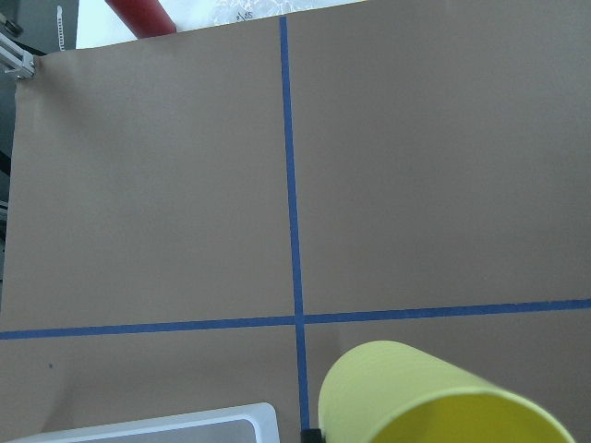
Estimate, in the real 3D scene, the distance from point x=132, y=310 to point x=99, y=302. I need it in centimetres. 4.7 cm
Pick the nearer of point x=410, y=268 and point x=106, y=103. point x=410, y=268
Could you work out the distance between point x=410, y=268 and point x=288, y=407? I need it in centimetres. 20.6 cm
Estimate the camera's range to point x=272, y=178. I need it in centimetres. 53.0 cm
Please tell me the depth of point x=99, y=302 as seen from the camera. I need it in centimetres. 53.8 cm
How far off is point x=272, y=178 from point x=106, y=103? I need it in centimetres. 26.5 cm
